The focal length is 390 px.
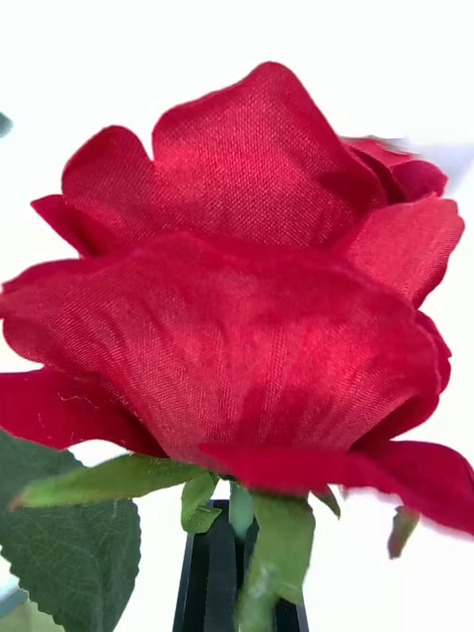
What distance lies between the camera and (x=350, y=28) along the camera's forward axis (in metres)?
0.320

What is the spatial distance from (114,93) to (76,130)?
0.147ft

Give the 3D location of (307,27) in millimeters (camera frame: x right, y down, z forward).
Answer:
(63, -242, 320)

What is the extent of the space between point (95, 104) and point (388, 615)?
540 mm

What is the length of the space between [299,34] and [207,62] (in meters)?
0.080

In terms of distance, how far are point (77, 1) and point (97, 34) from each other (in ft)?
0.097

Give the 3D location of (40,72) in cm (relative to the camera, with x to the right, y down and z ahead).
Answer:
(-16.1, -20.7, 32.4)

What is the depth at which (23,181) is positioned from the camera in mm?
332

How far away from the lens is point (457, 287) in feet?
1.007

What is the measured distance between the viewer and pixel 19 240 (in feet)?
1.105

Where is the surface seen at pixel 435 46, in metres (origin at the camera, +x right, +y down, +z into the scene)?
(0.170, -0.226, 0.321)

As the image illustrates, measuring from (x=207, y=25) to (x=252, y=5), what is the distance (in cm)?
4.0

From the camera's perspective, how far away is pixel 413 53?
0.321 metres

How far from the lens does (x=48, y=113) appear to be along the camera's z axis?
32.7 cm

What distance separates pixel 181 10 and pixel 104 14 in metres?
0.064

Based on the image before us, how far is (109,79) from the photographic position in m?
0.324

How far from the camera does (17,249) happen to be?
337 millimetres

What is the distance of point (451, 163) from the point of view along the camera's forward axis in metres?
0.316
